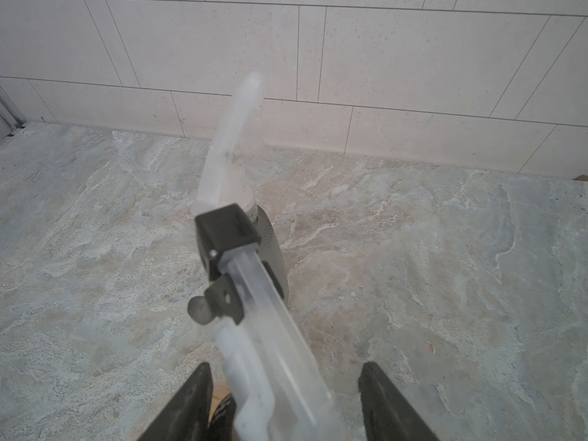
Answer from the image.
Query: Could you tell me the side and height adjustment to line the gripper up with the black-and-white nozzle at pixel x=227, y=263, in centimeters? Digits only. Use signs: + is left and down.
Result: [2.7, -2.4]
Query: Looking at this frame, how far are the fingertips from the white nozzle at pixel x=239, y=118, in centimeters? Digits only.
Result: 12.3
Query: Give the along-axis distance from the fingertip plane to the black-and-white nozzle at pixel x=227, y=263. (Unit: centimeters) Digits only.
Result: 3.3
